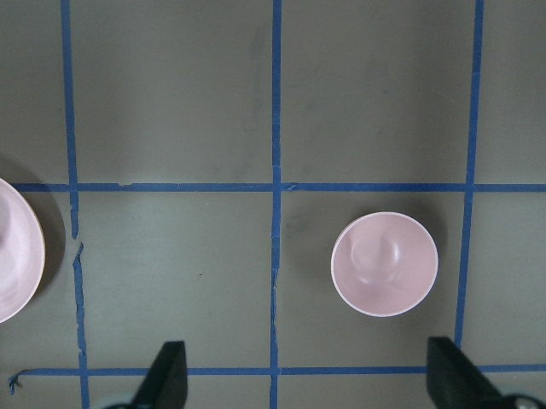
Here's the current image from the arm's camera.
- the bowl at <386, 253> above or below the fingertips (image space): Above.
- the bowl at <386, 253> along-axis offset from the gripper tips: 0.331 m.
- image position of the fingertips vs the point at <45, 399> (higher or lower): Higher.
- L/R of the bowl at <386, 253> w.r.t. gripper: Right.
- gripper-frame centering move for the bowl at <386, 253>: Right: 0.123 m, down: 0.036 m.
